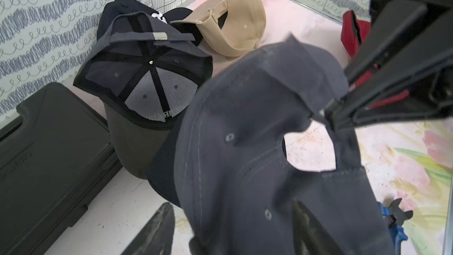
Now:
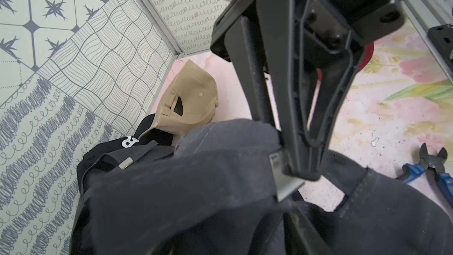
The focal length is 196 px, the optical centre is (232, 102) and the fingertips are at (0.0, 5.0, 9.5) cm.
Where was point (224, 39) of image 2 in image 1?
[391, 0]
